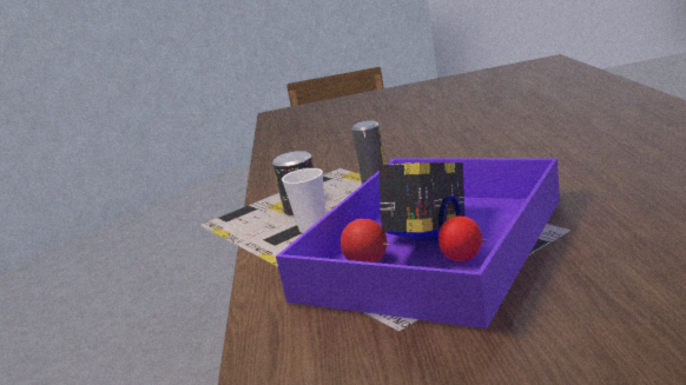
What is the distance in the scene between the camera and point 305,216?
3.896 feet

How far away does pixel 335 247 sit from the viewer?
1.087 metres

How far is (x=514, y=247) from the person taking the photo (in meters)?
0.923

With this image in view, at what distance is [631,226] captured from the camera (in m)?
1.016

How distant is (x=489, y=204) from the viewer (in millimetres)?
1176

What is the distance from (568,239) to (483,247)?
12.5 cm

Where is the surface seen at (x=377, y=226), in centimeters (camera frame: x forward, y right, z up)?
(101.7, 5.2, -5.1)

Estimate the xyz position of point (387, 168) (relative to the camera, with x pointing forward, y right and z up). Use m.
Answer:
(0.993, 0.065, 0.034)

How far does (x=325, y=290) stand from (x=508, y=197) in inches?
16.49

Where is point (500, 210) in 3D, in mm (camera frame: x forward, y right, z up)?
(1146, 266, -30)

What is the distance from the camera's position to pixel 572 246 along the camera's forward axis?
990 mm

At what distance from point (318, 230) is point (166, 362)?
1.813 metres

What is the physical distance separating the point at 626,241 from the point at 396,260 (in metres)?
0.332

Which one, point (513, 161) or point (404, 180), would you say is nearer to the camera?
point (404, 180)

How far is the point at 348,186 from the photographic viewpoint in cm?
139.6

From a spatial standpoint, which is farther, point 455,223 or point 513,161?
point 513,161

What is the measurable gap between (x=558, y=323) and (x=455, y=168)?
1.111 feet

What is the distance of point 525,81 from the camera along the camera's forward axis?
1963 mm

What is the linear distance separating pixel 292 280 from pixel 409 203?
0.658 ft

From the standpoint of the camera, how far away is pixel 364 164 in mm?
1316
